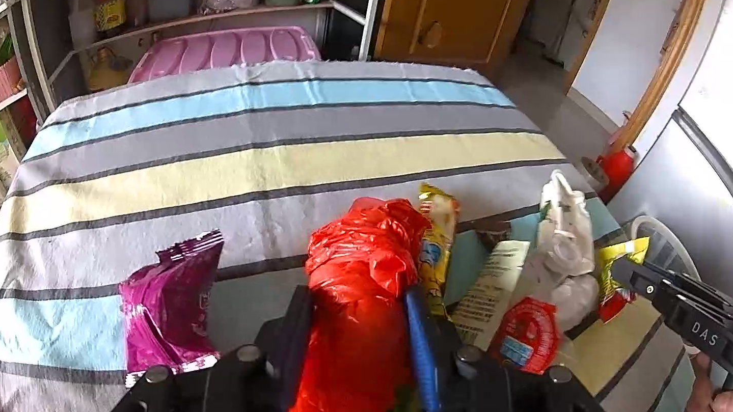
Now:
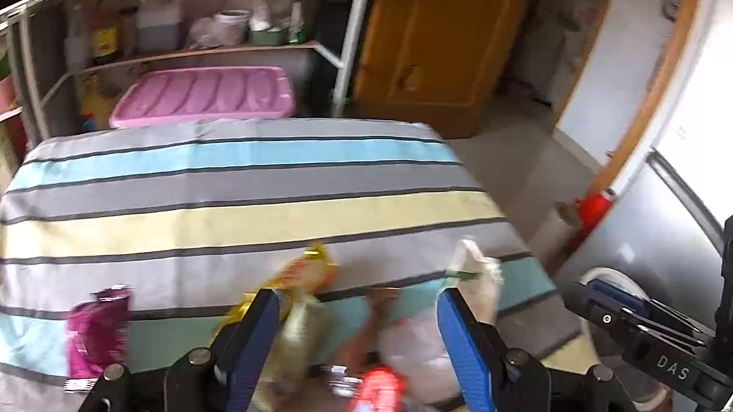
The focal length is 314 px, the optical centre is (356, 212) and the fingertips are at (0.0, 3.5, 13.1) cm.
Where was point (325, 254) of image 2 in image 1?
[435, 185]
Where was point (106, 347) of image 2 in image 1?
[186, 320]
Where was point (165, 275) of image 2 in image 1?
[245, 224]
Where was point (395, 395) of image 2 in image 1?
[547, 321]
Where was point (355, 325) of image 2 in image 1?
[473, 260]
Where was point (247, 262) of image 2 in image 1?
[347, 200]
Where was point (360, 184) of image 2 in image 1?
[437, 122]
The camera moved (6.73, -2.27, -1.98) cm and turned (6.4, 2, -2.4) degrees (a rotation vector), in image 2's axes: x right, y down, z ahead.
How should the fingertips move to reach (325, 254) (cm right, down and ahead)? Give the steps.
Match in image 1: (435, 185)
Lens distortion: small
Corrected for the turn = (435, 185) rotated by (-6.4, -2, 2.4) degrees = (424, 223)
Disparity in x = 424 - 325 = 99 px
Pixels from centre = 424 - 356 = 68 px
Depth = (focal length * move right - pixels from centre * move ahead) / disparity = (314 * 6.73 - 68 * (-1.98)) / 99 = (2113.22 - (-134.64)) / 99 = 2247.86 / 99 = 22.7 cm
Right of the camera = (x - centre x) * depth / focal length = (325 - 356) * 22.7 / 314 = -2.2 cm
Down from the camera = (y - centre y) * depth / focal length = (254 - 212) * 22.7 / 314 = 3.0 cm
From the fingertips = (right, down, depth) - fingertips = (-2.2, 3.0, 22.7) - (0.0, 3.5, 13.1) = (-2.2, -0.5, 9.6) cm
Between the fingers? no
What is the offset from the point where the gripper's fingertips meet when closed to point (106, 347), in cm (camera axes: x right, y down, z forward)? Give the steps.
Match in image 1: (186, 320)
Lens distortion: too large to triangulate
Depth by eye: about 12.5 cm
Right of the camera: about -14.3 cm
Down from the camera: about 7.8 cm
From the fingertips = (right, down, depth) - fingertips = (-14.3, 7.8, 12.5) - (0.0, 3.5, 13.1) = (-14.3, 4.3, -0.6) cm
Between the fingers? no
